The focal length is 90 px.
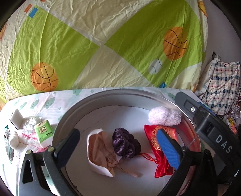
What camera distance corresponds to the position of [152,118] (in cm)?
16.9

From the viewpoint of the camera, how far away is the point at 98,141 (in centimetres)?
14.9

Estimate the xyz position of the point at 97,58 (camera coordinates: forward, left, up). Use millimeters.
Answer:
(290, 69, 154)

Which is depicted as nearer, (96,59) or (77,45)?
(77,45)

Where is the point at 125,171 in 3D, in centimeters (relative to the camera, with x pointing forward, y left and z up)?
(13.3, -1.4, -12.2)

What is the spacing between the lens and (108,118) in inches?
9.26

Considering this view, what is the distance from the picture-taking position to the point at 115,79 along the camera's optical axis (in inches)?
14.30

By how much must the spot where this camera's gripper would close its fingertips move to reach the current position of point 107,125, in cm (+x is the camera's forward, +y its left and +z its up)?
(8.9, 2.5, -2.0)

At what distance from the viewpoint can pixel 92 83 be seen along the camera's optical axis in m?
0.359

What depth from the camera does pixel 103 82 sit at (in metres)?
0.365

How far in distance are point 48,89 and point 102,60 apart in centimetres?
26.8

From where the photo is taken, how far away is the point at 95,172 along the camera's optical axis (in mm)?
128

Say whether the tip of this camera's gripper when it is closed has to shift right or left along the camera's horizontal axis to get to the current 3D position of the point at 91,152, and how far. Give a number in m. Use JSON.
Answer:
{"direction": "left", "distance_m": 0.042}

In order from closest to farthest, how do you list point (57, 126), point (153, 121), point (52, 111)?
point (57, 126) → point (153, 121) → point (52, 111)

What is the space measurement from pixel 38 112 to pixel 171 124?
0.409 meters

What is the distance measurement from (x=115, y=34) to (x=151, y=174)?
14.72 inches

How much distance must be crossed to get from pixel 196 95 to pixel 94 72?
1.829 ft

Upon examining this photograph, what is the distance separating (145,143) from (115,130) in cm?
7.2

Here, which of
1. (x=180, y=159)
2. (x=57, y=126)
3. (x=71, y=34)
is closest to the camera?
(x=180, y=159)

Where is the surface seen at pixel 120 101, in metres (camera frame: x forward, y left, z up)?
(0.260, -0.007, 0.005)

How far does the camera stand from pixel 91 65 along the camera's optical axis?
30.3 centimetres

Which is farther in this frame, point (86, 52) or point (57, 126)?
point (86, 52)

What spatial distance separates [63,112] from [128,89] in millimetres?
211

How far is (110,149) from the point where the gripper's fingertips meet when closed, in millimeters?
60

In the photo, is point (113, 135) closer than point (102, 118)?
Yes

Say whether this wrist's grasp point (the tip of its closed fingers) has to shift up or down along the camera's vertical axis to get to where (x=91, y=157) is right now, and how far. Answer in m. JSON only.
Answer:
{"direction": "down", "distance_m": 0.050}

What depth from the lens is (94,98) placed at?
0.218 meters
